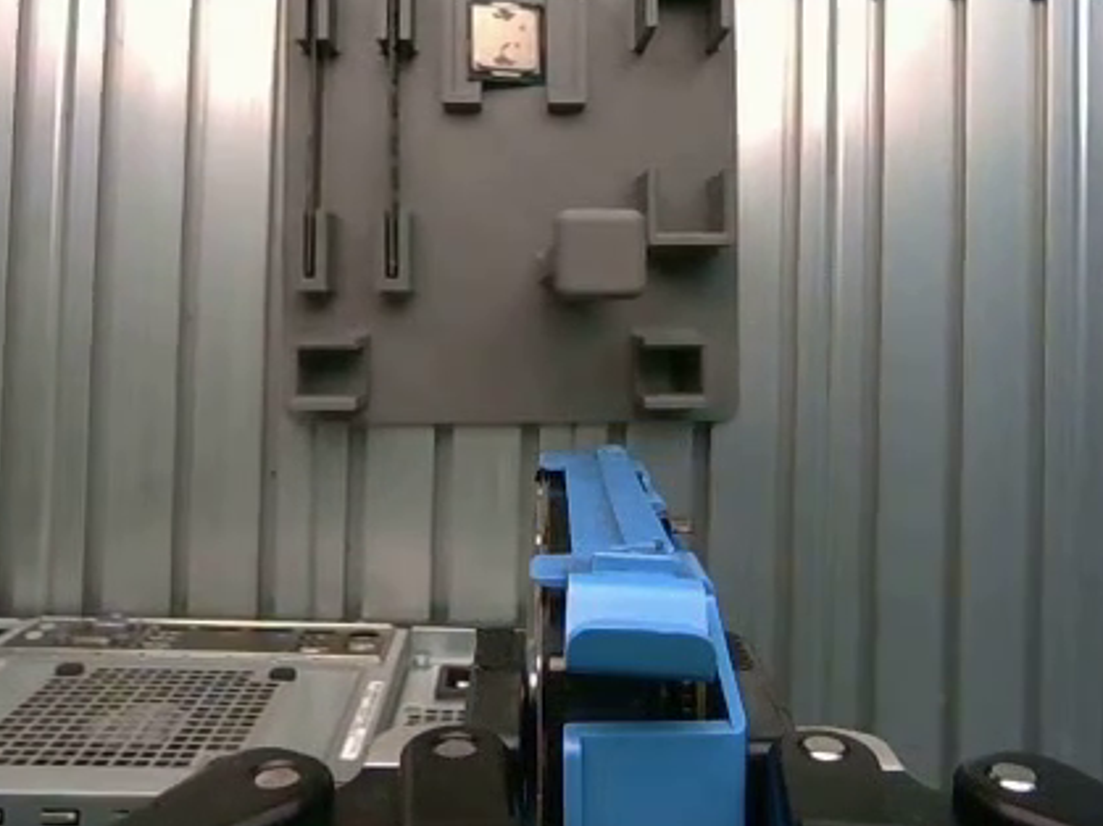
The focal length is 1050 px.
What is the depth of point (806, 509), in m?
0.482
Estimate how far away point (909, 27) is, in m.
0.494
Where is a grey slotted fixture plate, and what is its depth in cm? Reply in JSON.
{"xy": [577, 240], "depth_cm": 33.9}
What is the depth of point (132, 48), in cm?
48.1
